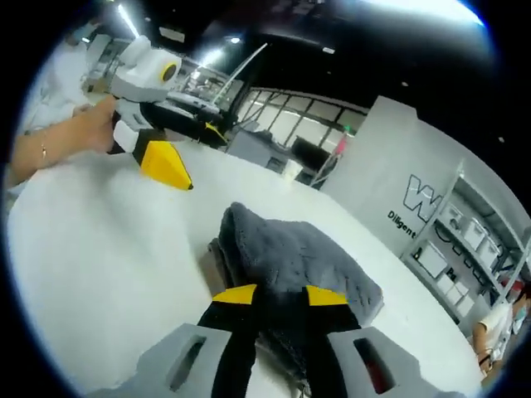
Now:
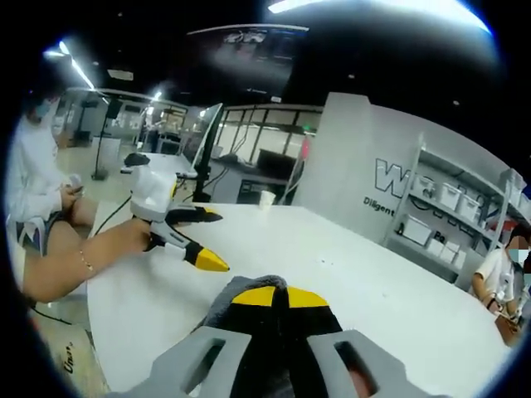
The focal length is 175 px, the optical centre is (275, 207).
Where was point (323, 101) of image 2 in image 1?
[370, 104]
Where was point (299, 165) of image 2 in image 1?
[332, 160]
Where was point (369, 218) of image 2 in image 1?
[389, 233]
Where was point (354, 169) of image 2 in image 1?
[387, 179]
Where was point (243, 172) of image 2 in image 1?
[274, 151]
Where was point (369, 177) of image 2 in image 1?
[399, 192]
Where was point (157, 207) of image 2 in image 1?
[135, 79]
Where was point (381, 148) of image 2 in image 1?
[418, 165]
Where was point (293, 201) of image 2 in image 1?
hidden
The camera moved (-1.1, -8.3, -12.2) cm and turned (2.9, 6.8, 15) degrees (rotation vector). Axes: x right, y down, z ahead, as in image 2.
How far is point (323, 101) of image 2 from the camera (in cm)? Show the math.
Match in image 1: (370, 104)
Lens distortion: too large to triangulate
Estimated depth ≈ 309.7 cm
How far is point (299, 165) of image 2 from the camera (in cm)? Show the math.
Match in image 1: (332, 160)
Lens distortion: small
Corrected for the turn = (332, 160) rotated by (-2.9, -6.8, -15) degrees = (297, 160)
Parallax in y = 160 − 165 = -5 px, too small to triangulate
Estimated depth ≈ 273.3 cm
